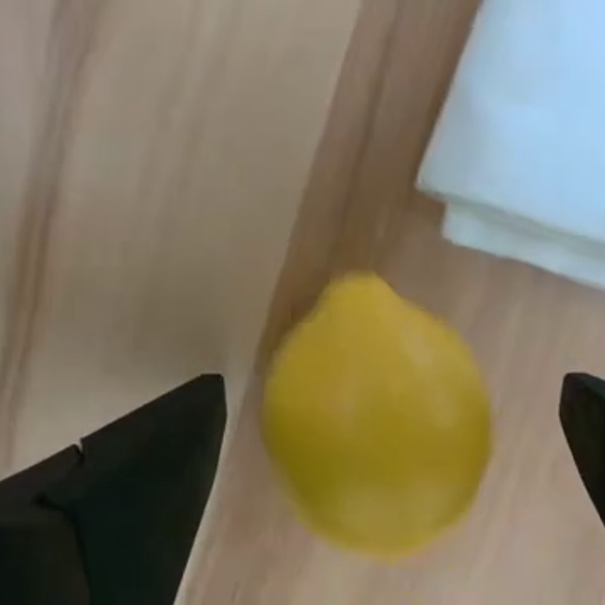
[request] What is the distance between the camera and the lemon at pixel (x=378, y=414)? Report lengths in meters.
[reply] 0.095 m
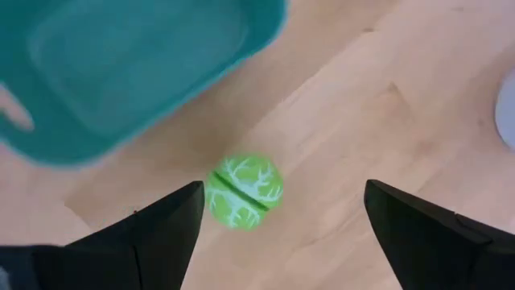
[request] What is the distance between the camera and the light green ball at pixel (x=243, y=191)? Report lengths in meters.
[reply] 0.161 m
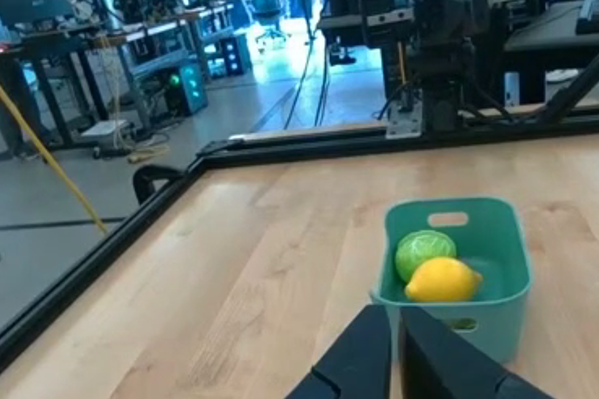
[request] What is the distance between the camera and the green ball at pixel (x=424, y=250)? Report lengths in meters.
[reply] 0.407 m
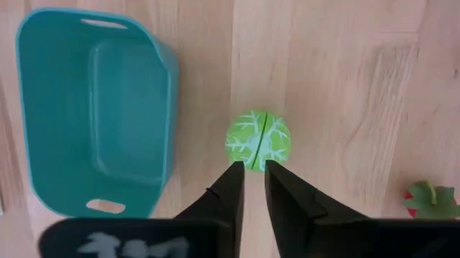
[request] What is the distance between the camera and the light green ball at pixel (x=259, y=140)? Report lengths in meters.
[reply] 0.167 m
